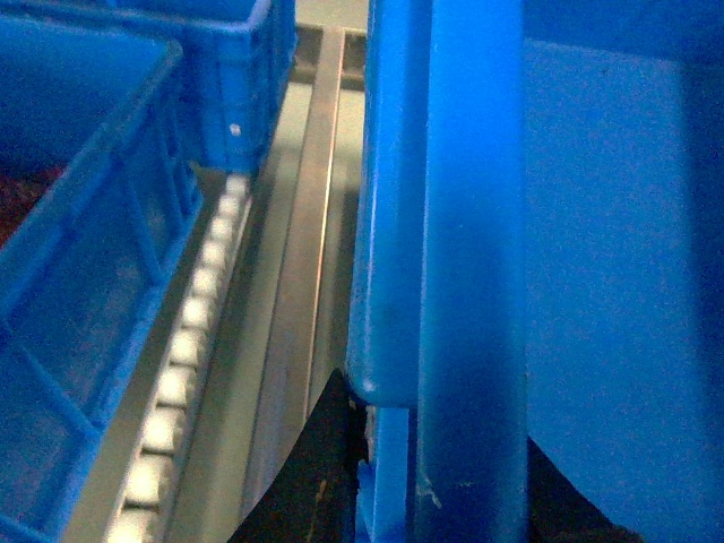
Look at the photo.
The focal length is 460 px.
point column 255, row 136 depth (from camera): 49 centimeters
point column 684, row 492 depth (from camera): 21 centimeters
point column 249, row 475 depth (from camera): 30 centimeters
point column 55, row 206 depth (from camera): 24 centimeters
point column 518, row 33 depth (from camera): 7 centimeters
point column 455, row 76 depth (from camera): 7 centimeters
